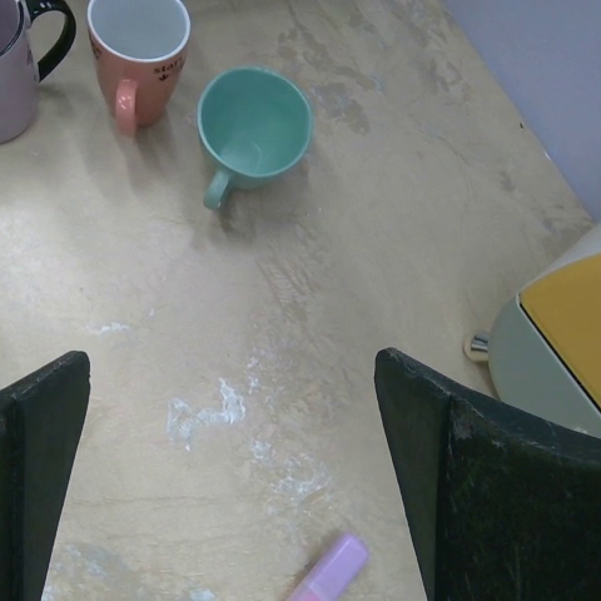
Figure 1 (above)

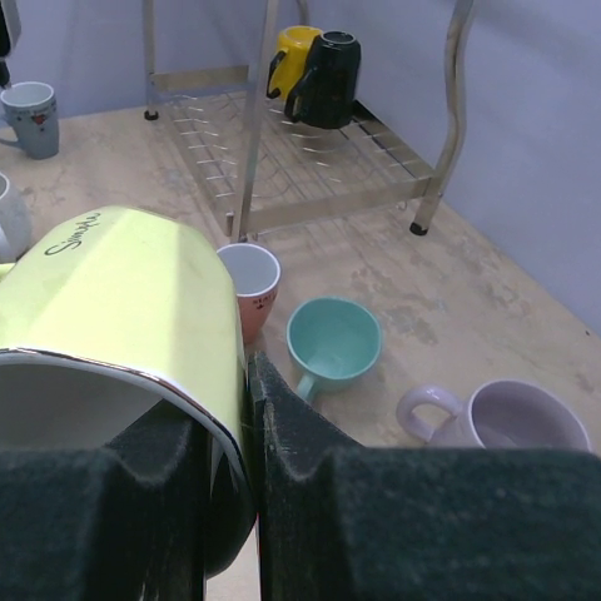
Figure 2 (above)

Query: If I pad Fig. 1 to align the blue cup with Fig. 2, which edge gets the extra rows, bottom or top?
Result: top
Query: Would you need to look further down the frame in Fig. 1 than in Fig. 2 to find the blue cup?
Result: no
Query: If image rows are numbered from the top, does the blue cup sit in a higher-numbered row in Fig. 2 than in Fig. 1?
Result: yes
